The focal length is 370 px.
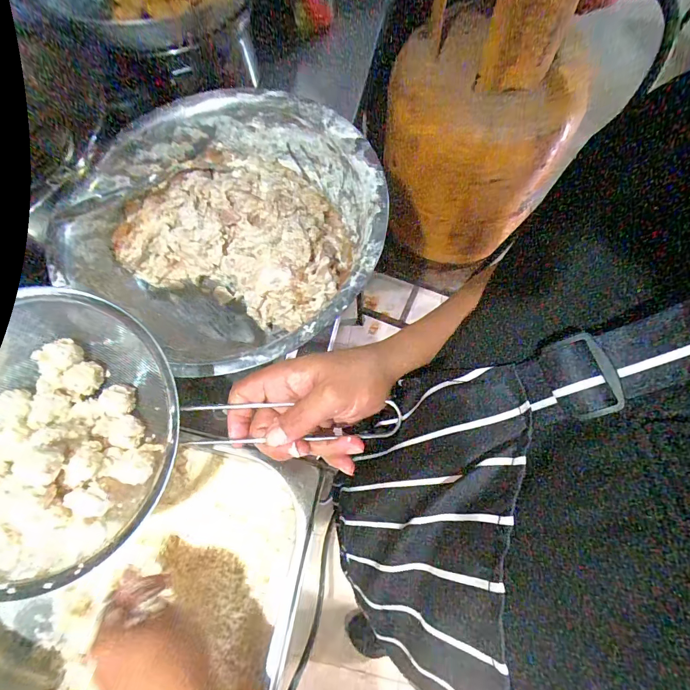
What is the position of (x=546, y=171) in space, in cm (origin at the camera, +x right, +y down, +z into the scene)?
(31.3, -27.0, 57.8)

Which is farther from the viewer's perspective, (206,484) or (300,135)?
(300,135)

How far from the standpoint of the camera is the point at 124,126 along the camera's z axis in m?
0.43

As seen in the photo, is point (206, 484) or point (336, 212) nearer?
point (206, 484)

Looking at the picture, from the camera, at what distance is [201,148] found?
48.3 cm

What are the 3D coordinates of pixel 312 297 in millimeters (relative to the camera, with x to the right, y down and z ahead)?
(-36, -52, 414)

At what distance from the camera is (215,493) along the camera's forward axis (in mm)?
360

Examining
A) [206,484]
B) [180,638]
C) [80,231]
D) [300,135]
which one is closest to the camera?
[180,638]

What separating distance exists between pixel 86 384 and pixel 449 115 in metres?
0.48

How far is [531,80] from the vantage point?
1.440 ft

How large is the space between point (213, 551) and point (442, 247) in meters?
0.63

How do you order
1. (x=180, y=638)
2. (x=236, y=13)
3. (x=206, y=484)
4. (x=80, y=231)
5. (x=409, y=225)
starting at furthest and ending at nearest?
(x=409, y=225)
(x=236, y=13)
(x=80, y=231)
(x=206, y=484)
(x=180, y=638)

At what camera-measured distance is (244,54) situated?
542 millimetres

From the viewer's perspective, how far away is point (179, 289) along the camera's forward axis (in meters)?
0.48

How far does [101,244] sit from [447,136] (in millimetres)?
447

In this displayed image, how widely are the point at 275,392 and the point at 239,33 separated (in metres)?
0.54

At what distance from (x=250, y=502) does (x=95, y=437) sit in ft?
0.47

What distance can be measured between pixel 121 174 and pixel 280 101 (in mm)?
209

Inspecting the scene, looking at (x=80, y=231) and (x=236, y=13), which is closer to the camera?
(x=80, y=231)

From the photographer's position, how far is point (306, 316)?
42.1 cm

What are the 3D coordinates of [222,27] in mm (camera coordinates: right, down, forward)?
(-178, -458, 537)

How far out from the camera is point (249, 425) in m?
0.27

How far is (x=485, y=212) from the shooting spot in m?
0.64
